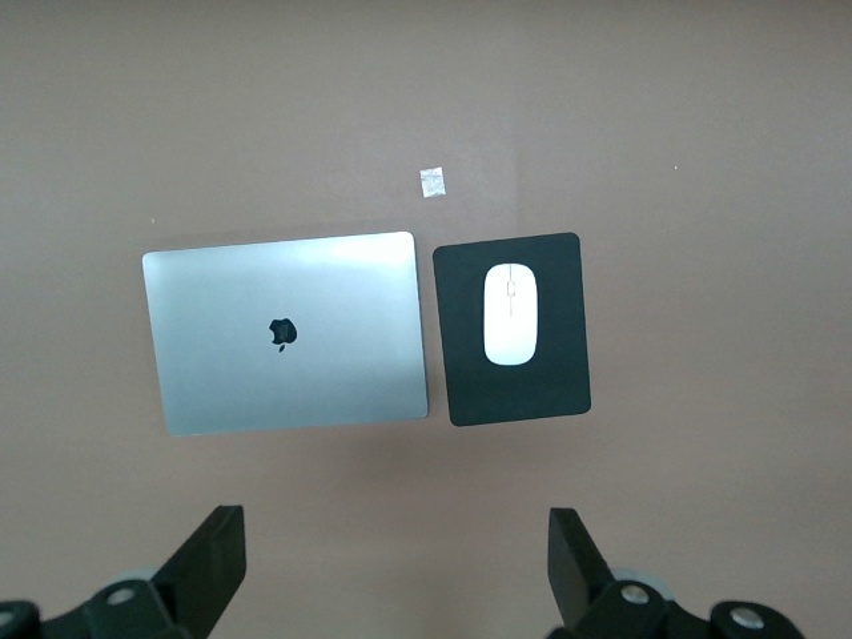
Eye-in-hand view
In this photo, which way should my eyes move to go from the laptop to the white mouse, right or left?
right
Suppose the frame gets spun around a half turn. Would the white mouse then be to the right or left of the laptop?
left
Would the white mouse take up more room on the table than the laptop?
no
